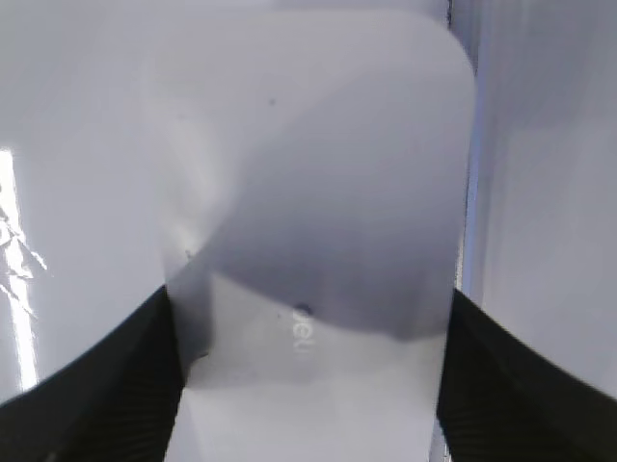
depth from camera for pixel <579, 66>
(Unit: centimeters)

22.5 centimeters

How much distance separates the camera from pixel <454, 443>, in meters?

0.099 meters

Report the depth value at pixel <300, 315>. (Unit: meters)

0.103 meters

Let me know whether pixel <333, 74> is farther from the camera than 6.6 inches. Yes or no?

No

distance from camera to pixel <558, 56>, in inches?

8.8 inches

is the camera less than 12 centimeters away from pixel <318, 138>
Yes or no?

Yes

